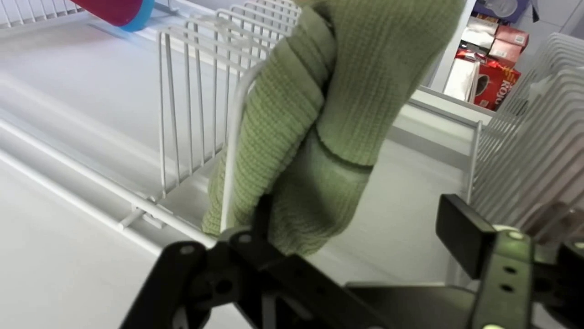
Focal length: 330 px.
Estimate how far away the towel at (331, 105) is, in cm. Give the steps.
Actual span ≈ 5.5 cm
Edge pixels: (263, 68), (385, 135)
Span in pixels = √((385 − 263)² + (135 − 68)²) = 139 px
Depth = focal length × actual span / span in pixels = 330 × 5.5 / 139 = 13.1 cm
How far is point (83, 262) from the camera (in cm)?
19.8
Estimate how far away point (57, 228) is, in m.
0.212
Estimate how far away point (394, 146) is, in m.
0.327
